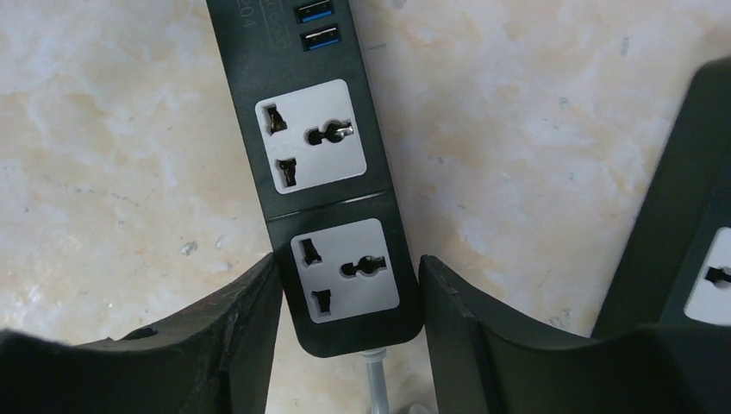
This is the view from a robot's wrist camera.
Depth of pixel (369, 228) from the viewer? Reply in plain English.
13.1 centimeters, roughly.
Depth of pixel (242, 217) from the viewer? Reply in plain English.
17.1 centimeters, roughly.
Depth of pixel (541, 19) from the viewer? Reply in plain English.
14.9 centimeters, roughly.
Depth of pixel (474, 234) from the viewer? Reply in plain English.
16.4 centimeters, roughly.
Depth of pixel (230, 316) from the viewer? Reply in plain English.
8.5 centimeters, roughly.
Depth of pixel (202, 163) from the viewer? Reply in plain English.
16.8 centimeters, roughly.
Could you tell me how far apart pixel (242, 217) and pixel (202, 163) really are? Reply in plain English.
Close to 3.0 centimeters.
